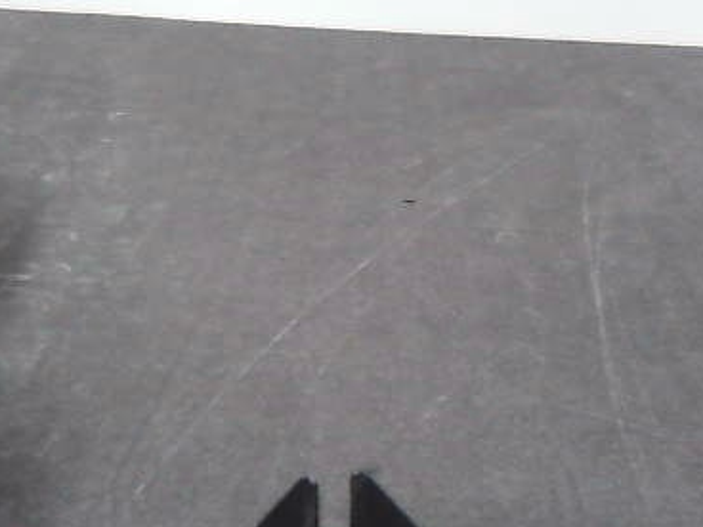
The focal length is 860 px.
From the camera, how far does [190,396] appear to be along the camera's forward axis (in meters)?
0.312

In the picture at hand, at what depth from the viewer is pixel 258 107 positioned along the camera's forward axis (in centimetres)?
54.9

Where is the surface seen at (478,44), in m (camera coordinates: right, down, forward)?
(0.100, -0.172, 0.691)

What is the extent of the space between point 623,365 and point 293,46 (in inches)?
15.85

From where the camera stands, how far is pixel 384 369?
335mm

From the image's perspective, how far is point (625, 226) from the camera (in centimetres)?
45.1

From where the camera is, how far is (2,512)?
26.0 cm

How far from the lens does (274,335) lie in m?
0.348

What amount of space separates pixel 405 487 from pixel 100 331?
140mm

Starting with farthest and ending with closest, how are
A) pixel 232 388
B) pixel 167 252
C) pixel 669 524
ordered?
pixel 167 252, pixel 232 388, pixel 669 524

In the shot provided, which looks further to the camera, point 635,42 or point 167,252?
point 635,42

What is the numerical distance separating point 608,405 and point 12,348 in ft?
0.748

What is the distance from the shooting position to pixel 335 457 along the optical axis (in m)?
0.292

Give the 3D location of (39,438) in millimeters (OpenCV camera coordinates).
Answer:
(-106, 59, 288)

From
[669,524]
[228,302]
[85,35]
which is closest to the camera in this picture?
[669,524]

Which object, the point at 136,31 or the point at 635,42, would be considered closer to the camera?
the point at 136,31

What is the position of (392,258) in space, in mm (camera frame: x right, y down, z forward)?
(19, -2, 406)

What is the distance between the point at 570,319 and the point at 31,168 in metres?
0.285

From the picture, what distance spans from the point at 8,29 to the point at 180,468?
47.5cm

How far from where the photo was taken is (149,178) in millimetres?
456

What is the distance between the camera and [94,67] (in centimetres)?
58.7

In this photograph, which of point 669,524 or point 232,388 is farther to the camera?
point 232,388

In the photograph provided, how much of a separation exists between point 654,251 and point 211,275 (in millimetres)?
218
